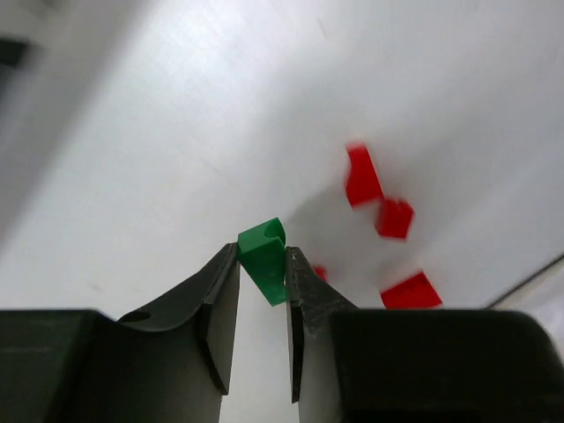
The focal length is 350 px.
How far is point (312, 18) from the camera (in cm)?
17.6
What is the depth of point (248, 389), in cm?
27.1
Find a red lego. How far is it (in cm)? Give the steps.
Location: (397, 215)
Edge pixels: (389, 237), (400, 199)
Size in the image = sqrt((400 - 389)^2 + (237 - 199)^2) = 40 px
Physical size: about 2.3 cm
Depth = focal length * physical size / size in the image = 350 * 2.3 / 40 = 20.1 cm
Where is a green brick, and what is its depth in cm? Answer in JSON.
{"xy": [261, 242], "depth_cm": 14.2}
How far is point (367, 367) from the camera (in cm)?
3.4
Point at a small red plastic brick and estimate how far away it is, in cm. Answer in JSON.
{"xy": [416, 293], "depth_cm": 21.4}
